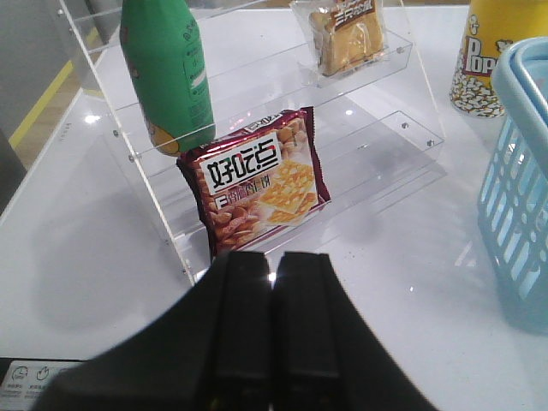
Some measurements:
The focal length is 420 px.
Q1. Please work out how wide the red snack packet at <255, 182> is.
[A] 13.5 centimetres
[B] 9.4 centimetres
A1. A

